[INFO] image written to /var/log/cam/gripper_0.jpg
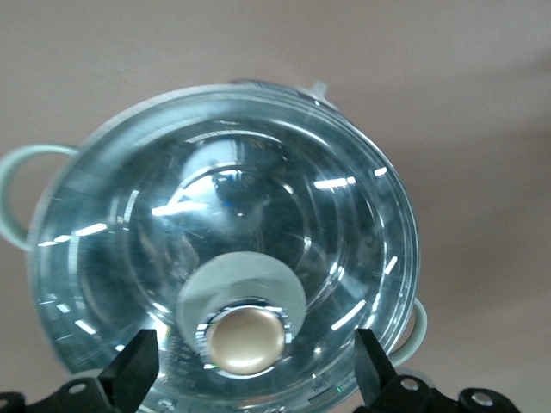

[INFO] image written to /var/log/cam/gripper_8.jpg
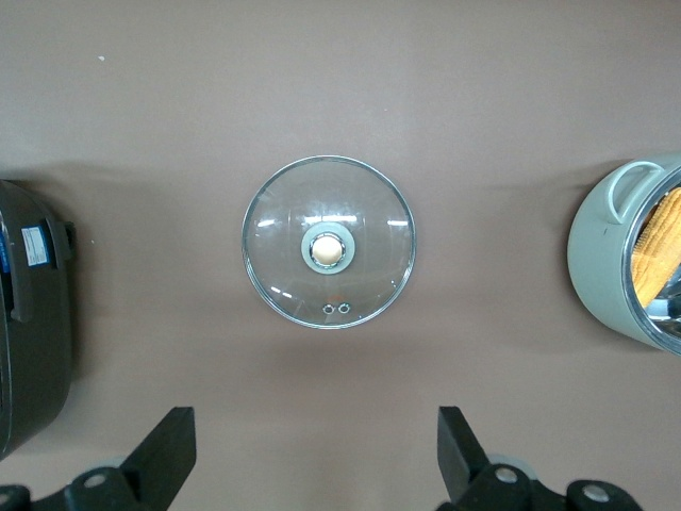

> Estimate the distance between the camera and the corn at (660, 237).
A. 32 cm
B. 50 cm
B.
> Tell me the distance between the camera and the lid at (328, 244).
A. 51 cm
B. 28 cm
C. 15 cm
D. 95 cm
A.
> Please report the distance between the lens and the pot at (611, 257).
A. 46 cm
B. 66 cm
A.
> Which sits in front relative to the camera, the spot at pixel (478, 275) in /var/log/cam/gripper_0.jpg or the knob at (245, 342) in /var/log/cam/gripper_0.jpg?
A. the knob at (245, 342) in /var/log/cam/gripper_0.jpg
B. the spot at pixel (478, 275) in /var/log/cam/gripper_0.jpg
A.
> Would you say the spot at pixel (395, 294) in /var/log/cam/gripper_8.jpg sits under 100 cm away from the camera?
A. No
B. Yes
B.
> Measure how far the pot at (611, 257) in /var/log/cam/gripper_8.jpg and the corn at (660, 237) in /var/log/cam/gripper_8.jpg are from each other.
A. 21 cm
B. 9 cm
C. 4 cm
B.
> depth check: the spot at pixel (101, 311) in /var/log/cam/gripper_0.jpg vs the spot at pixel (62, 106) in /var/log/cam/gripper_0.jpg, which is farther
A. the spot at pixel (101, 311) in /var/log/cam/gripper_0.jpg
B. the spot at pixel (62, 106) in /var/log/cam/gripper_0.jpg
B.
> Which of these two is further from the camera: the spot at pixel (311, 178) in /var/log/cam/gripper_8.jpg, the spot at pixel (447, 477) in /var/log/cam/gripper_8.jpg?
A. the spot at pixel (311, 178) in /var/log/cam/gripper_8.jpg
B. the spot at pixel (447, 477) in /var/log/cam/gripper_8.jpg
A.
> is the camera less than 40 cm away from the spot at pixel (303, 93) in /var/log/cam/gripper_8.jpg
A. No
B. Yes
A.
